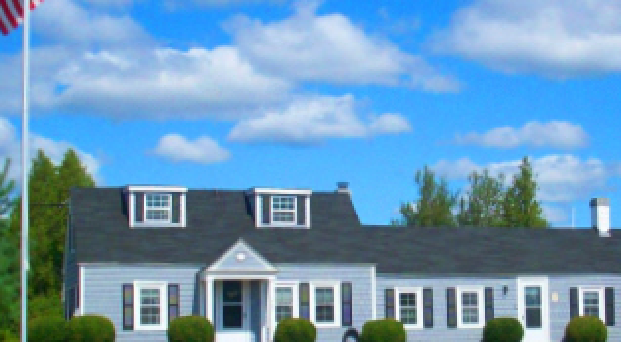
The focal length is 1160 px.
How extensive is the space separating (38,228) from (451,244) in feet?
98.2

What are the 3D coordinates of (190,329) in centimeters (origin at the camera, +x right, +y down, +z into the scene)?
(-336, 446, 3282)

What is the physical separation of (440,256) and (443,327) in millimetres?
2611

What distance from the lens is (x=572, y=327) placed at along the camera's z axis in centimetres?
3695

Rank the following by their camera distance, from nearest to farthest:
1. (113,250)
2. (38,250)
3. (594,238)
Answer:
(113,250)
(594,238)
(38,250)

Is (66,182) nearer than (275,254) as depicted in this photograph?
No

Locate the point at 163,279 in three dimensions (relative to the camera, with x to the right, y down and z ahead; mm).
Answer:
(-4326, 3213, 34421)

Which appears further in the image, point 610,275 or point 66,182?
point 66,182

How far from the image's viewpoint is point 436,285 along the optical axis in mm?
37254

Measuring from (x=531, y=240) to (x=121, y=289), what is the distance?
49.2 ft

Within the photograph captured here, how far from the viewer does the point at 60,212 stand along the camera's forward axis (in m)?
64.4

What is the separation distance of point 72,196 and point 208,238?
477 centimetres

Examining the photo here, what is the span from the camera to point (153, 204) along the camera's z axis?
3693 centimetres

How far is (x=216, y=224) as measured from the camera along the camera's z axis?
37.4 m

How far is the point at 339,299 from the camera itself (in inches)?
1406

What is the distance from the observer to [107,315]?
3384 centimetres

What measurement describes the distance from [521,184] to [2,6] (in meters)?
52.5

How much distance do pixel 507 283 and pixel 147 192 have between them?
12.0m

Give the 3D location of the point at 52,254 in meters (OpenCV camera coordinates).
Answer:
(-13.79, 4.47, 63.04)

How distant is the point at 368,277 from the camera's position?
118 feet

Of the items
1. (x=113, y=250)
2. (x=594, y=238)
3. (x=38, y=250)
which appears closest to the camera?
(x=113, y=250)

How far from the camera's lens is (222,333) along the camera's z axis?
114 ft

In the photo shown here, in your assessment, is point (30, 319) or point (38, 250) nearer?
point (30, 319)
